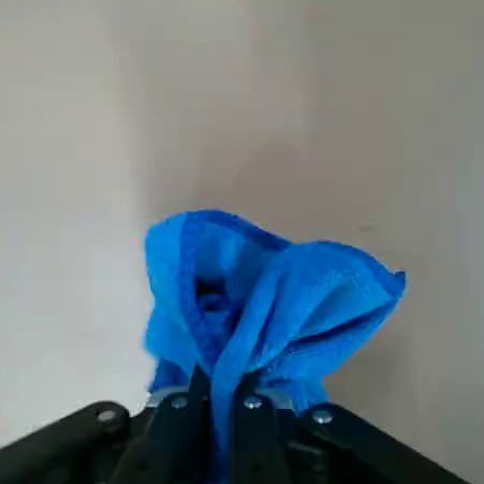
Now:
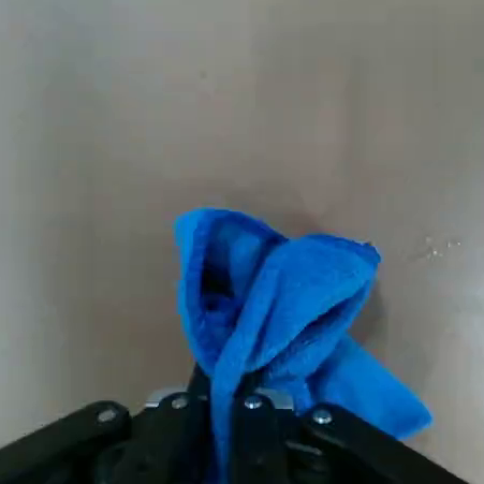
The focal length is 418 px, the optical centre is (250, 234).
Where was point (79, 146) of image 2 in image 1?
[471, 147]
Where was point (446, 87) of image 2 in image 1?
out of view
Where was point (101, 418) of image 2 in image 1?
on the gripper
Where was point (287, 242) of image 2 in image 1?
moved
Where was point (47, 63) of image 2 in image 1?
[448, 89]
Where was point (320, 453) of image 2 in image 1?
on the gripper
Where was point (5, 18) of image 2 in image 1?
[419, 60]
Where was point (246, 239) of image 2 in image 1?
moved
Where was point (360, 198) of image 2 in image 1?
out of view
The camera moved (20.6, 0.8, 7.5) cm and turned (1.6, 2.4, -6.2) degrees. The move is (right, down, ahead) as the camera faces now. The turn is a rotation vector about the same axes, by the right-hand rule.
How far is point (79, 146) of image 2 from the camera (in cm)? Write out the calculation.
Same point in image 1: (471, 147)
Lens distortion: small
With the camera's turn undone = (471, 147) rotated by (-1.6, -2.4, 6.2) degrees = (455, 184)
Parallax in x = 455 - 79 = 376 px
Pixels from centre = 455 - 250 = 205 px
Depth = (focal length * move right - pixels from centre * move ahead) / parallax = (418 * 20.6 - 205 * 7.5) / 376 = (8610.8 - 1537.5) / 376 = 7073.3 / 376 = 18.8 cm
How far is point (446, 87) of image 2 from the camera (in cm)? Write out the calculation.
Same point in image 1: out of view, so can't triangulate
Estimated depth: about 19.2 cm
